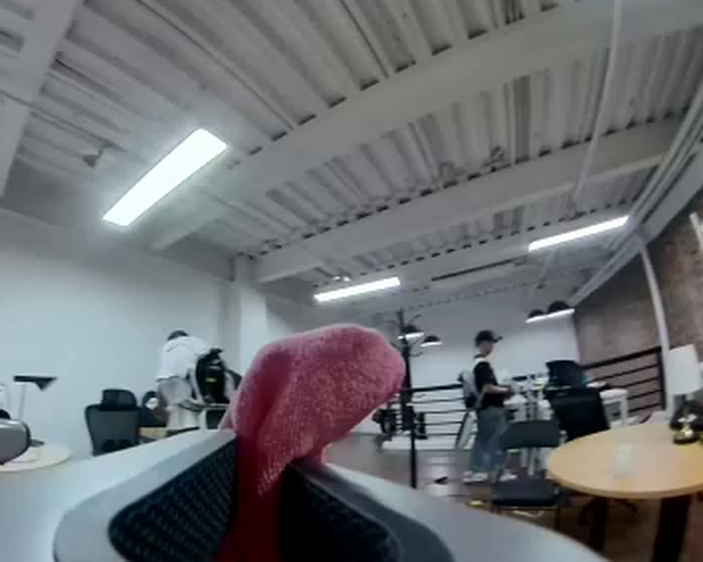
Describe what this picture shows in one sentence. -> A gripper holds up something pink and fuzzy in a large room with a white beamed ceiling, bright strip lights, tables, chairs and people standing in the background.
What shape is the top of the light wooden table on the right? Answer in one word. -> Round
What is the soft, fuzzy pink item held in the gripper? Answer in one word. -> Cloth
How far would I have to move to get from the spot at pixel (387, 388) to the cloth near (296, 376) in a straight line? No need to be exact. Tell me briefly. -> My estimate is 0.04 m.
